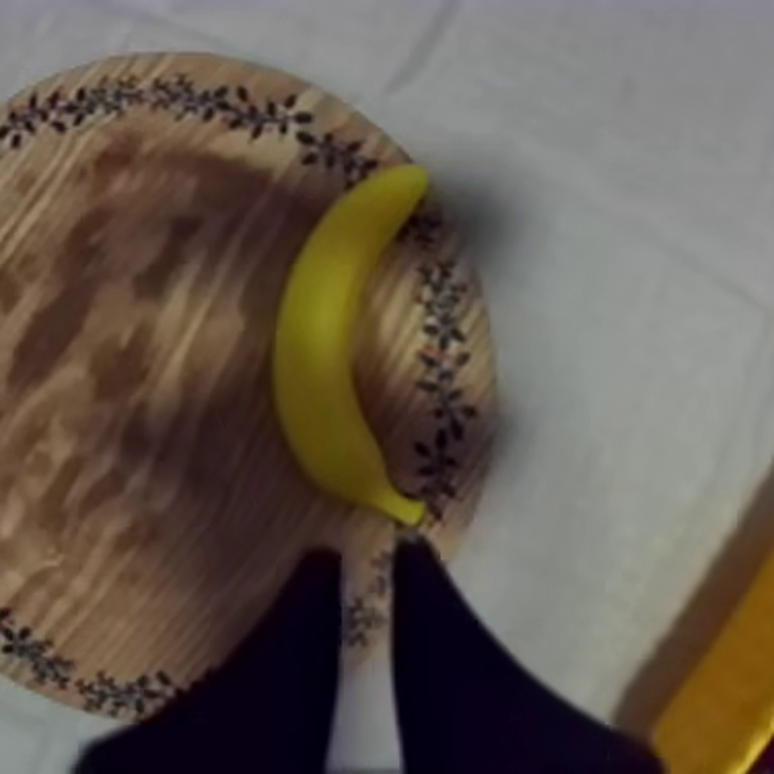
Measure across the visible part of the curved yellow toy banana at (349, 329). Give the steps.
Physical span ≈ 12.8 cm
Opposite edges: (348, 500), (350, 190)
Span in the image = √((350 - 348)² + (500 - 190)²) = 310 px
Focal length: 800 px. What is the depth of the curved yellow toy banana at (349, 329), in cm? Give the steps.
Distance from the camera = focal length × physical span / span in the image = 800 × 12.8 / 310 = 33.0 cm
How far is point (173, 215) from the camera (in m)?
0.343
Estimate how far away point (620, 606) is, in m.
0.360
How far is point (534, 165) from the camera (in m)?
0.358
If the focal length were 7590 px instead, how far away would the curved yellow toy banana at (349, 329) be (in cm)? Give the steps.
Distance from the camera = focal length × physical span / span in the image = 7590 × 12.8 / 310 = 313.4 cm
